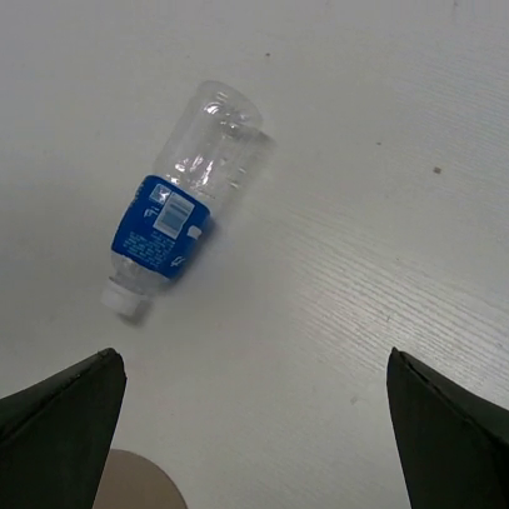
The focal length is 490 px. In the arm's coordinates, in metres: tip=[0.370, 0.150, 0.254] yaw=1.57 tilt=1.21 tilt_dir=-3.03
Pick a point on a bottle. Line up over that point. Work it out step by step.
Bottle: pixel (198, 169)
Where the gripper would land: (356, 422)
Gap right in the image: about -0.136 m
Gap up in the image: about 0.232 m
Image right, in the arm's axes = (cos(yaw), sin(yaw)) = (cos(1.57), sin(1.57)) = (0.001, 1.000)
Image up, in the arm's axes = (-sin(yaw), cos(yaw)) = (-1.000, 0.001)
Move = gap right * image right + gap up * image up = -0.136 * (0.001, 1.000) + 0.232 * (-1.000, 0.001) = (-0.232, -0.136) m
New position = tip + move = (0.370, 0.150) + (-0.232, -0.136) = (0.138, 0.014) m
Distance to move = sqrt((-0.232)^2 + (-0.136)^2) = 0.269 m
Lined up already (within 0.02 m)? 0.269 >= 0.02, so no
